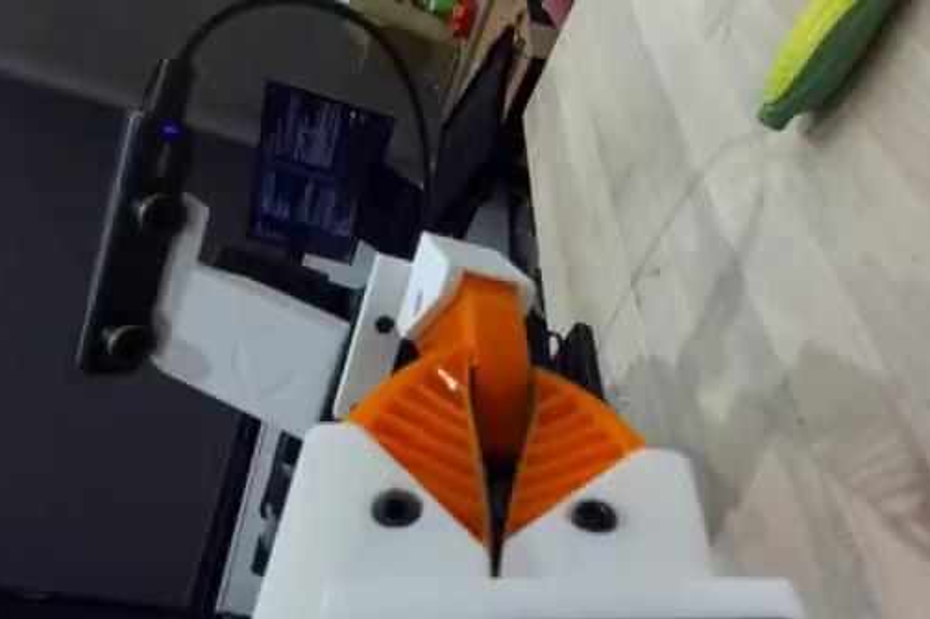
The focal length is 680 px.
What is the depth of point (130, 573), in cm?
183.6
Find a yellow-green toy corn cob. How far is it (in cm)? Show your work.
Location: (829, 52)
Opposite edges: (787, 37), (850, 76)
Size in pixels = √((850 - 787)² + (76 - 37)²) = 74 px
Physical size ≈ 3.4 cm
Distance from the camera = focal length · physical size / size in pixels = 680 · 3.4 / 74 = 31.2 cm
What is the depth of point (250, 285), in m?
0.32
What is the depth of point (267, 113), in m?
2.04
